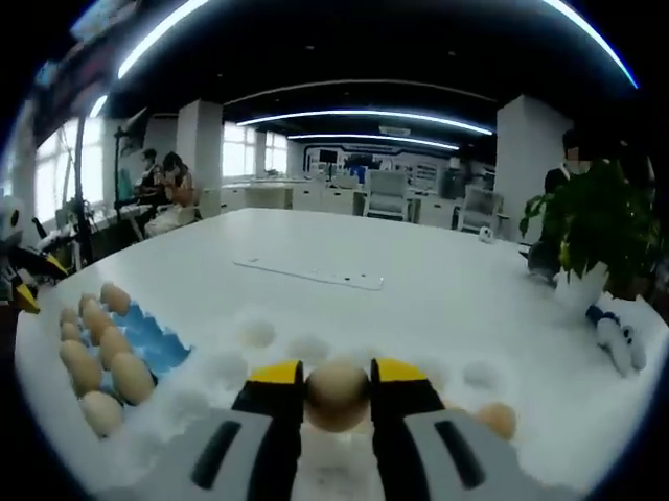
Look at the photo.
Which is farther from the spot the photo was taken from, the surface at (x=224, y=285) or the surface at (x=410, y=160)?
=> Between the surface at (x=224, y=285) and the surface at (x=410, y=160), the more distant from the lens is the surface at (x=410, y=160).
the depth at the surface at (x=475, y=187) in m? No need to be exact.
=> The range from the camera to the surface at (x=475, y=187) is 2.0 metres.
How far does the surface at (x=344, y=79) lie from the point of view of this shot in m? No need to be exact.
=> The camera sees the surface at (x=344, y=79) at a depth of 2.8 metres.
